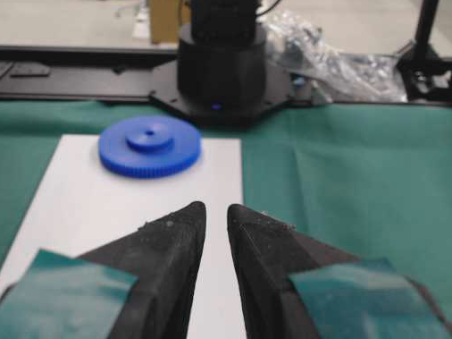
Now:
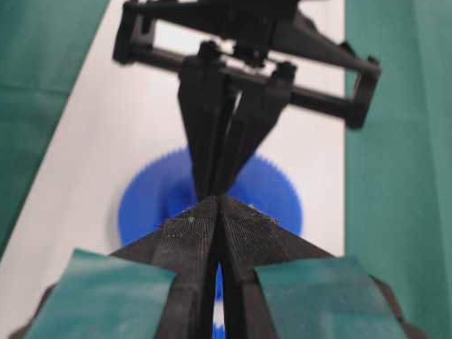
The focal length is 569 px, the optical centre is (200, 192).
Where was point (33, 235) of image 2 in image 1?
out of view
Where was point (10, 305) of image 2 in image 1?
out of view
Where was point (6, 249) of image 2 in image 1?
out of view
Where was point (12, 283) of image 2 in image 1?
out of view
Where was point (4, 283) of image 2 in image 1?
out of view
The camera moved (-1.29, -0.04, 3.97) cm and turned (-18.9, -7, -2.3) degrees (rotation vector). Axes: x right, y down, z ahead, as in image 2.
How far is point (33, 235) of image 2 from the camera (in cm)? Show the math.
Same point in image 1: out of view, so can't triangulate
Depth ≈ 34.0 cm
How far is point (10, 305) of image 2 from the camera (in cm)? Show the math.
Same point in image 1: out of view, so can't triangulate
Depth ≈ 31.4 cm
